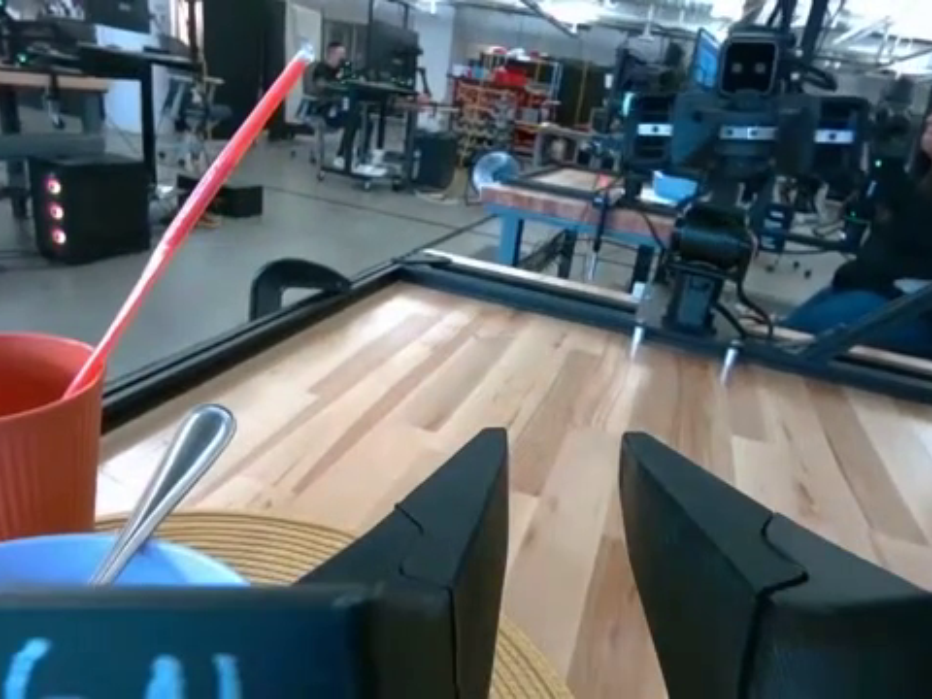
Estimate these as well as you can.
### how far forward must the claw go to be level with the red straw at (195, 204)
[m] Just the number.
0.168

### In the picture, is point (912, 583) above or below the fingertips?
below

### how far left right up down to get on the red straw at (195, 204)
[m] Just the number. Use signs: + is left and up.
[0.145, 0.026]

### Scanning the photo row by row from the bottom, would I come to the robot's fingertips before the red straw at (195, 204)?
yes

